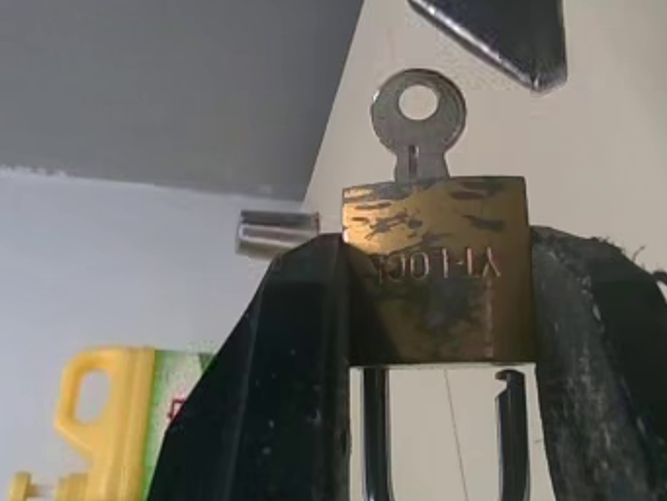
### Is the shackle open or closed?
The shackle is open.

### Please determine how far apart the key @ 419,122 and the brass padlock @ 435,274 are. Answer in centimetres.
about 2.7 cm

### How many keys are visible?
One

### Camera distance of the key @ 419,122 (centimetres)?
about 10.9 cm

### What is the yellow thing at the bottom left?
A yellow plastic object with a looped handle

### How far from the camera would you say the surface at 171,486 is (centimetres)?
about 6.5 cm

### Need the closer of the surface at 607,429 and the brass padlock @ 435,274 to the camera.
the surface at 607,429

